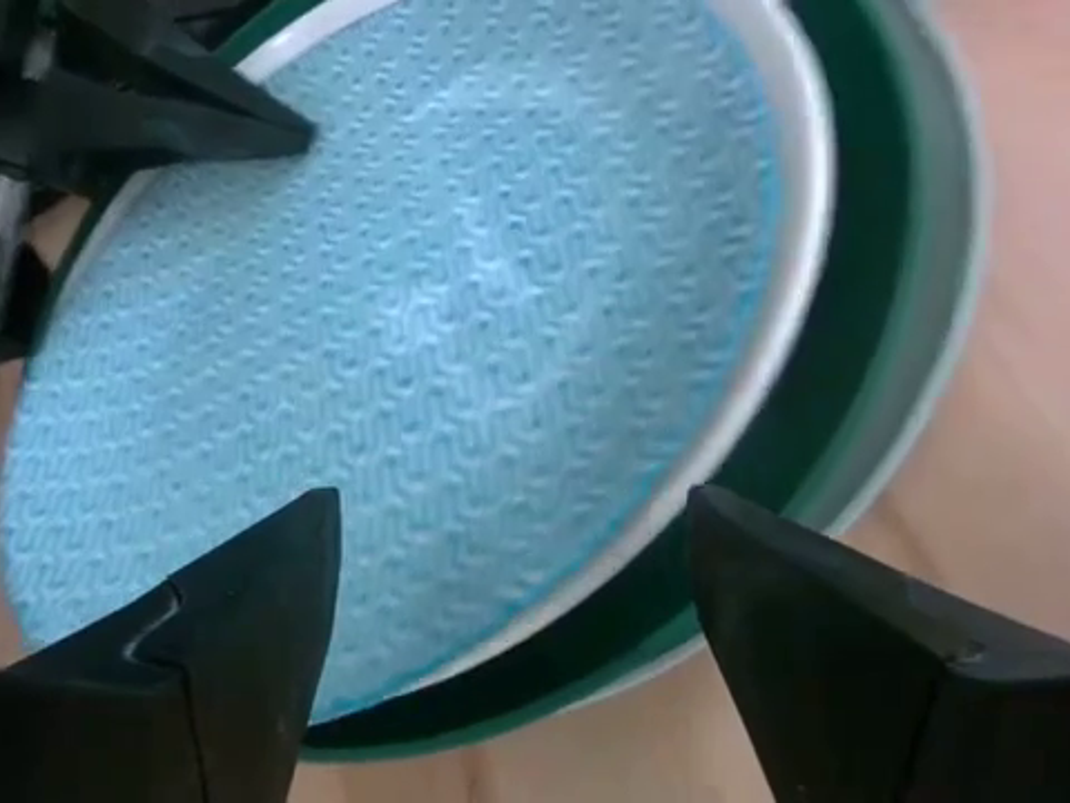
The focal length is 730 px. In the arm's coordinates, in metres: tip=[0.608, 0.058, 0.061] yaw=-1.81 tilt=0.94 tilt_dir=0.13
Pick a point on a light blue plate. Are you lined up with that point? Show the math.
Light blue plate: pixel (424, 315)
Going straight down, the gripper lands at: (584, 557)
Error right in the picture ≈ -0.043 m
Error up in the picture ≈ 0.073 m
Picture right, in the arm's axes = (cos(yaw), sin(yaw)) = (cos(-1.81), sin(-1.81)) = (-0.237, -0.972)
Picture up, in the arm's axes = (-sin(yaw), cos(yaw)) = (0.972, -0.237)
Move = error right × picture right + error up × picture up = -0.043 × (-0.237, -0.972) + 0.073 × (0.972, -0.237) = (0.081, 0.024) m
Goal = tip + move = (0.608, 0.058) + (0.081, 0.024) = (0.689, 0.082) m
Distance to move = √(0.081² + 0.024²) = 0.084 m
Lined up (within 0.02 m)? 0.084 ≥ 0.02, so no
